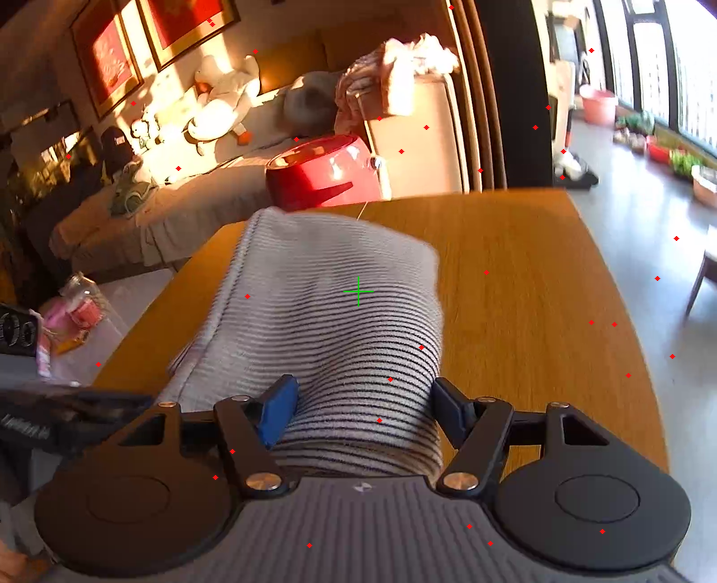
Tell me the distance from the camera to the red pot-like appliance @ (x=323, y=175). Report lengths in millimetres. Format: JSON {"value_mm": 632}
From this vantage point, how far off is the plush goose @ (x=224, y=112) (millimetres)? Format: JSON {"value_mm": 1366}
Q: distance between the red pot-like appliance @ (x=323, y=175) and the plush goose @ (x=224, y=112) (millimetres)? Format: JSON {"value_mm": 1184}
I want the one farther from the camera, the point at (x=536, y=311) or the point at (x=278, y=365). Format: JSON {"value": "point at (x=536, y=311)"}
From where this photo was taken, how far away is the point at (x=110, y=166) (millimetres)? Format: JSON {"value_mm": 1791}
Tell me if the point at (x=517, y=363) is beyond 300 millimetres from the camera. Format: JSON {"value": false}
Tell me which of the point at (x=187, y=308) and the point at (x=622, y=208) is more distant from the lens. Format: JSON {"value": "point at (x=622, y=208)"}
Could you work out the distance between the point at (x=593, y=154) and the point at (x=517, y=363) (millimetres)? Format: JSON {"value_mm": 2366}
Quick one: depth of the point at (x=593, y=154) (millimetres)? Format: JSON {"value_mm": 1708}
